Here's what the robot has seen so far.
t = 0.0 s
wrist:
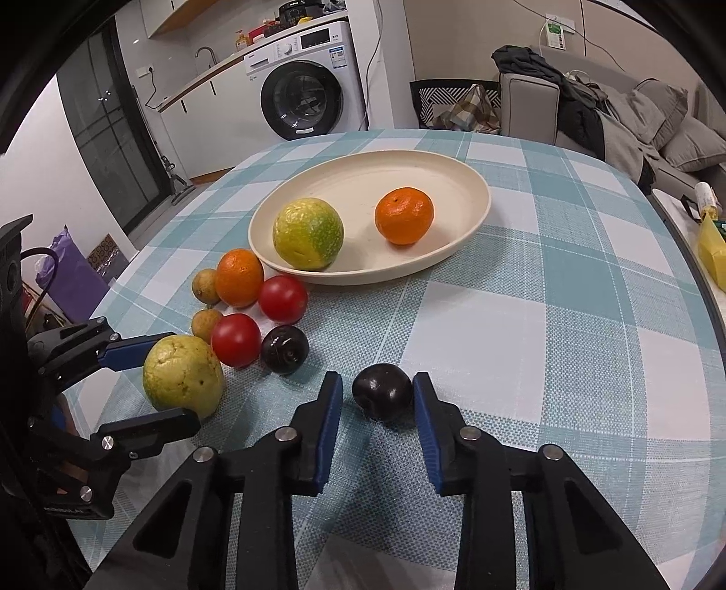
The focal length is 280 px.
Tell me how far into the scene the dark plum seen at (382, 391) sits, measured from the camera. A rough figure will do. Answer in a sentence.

The distance from the camera to the dark plum seen at (382, 391) comes out to 111 millimetres.

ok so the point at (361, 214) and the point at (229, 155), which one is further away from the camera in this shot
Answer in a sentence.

Ranking the point at (361, 214) and the point at (229, 155) by depth, the farther comes out as the point at (229, 155).

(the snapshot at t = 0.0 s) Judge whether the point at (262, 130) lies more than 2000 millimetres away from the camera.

no

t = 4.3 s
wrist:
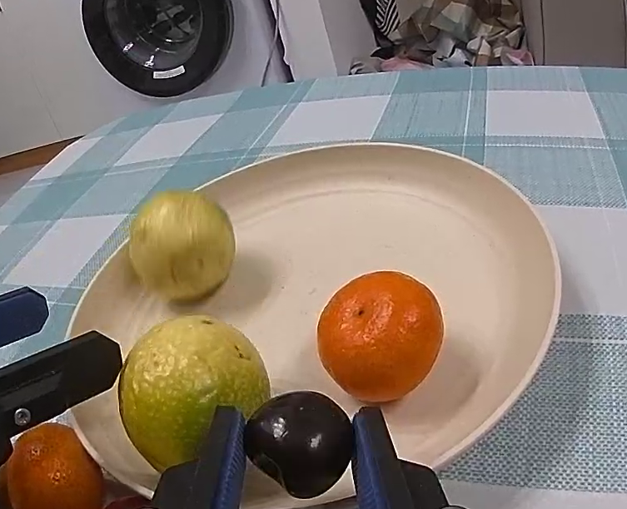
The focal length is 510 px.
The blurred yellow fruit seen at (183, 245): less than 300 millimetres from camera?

yes

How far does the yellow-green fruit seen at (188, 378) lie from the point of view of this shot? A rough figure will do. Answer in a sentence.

The distance from the camera to the yellow-green fruit seen at (188, 378) is 133 millimetres.

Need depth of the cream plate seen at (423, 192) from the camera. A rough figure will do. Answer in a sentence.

Relative to the camera, the cream plate seen at (423, 192) sits at a depth of 239 millimetres.

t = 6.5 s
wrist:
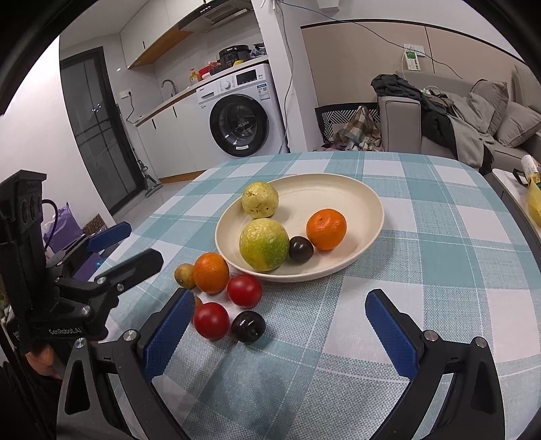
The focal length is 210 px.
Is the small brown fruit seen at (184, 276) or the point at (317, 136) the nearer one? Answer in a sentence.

Out of the small brown fruit seen at (184, 276) and the point at (317, 136), closest to the camera is the small brown fruit seen at (184, 276).

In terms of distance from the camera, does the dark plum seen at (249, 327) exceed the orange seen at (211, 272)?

no

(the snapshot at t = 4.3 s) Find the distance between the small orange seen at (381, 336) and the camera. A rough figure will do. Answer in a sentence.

The estimated depth of the small orange seen at (381, 336) from the camera is 144 millimetres.

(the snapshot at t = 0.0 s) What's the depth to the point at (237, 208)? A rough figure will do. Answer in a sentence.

From the lens, the point at (237, 208) is about 302 millimetres away.

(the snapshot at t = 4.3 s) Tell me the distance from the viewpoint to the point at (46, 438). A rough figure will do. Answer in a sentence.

The estimated depth of the point at (46, 438) from the camera is 142 millimetres.

